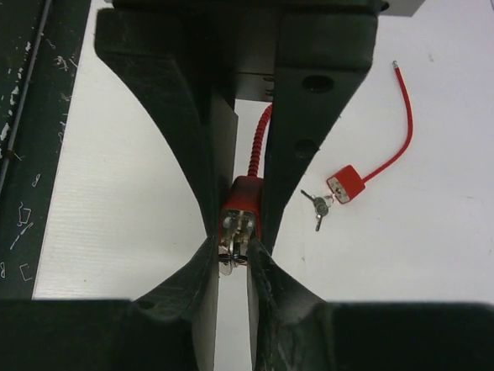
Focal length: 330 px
Question: Is the tool tip left of the small red lock at column 346, row 184?
Answer: Yes.

Question: If the gripper moves 40 cm in the direction it points, is it still short of the small red lock at column 346, row 184, or not?
Answer: No.

